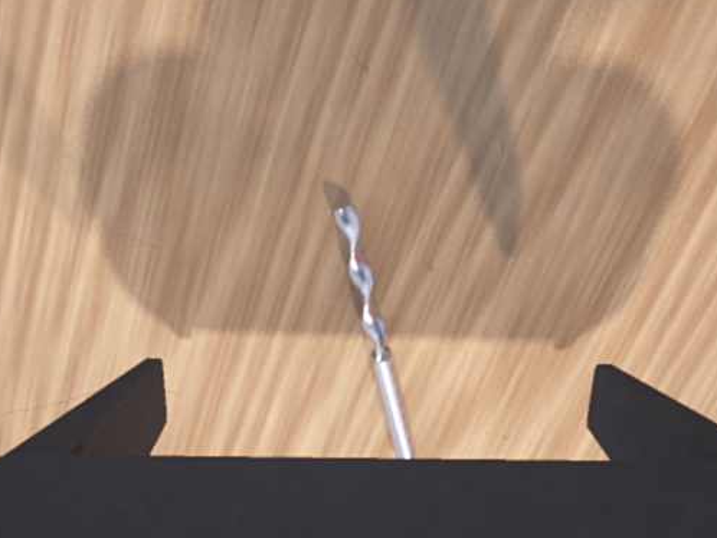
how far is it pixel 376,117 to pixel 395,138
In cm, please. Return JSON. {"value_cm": 0.8}
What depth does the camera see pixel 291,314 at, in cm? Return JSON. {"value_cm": 16.3}
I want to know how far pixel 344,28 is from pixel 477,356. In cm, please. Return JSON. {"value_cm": 10.0}
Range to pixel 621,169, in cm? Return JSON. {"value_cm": 15.2}
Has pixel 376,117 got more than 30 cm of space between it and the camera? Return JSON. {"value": false}
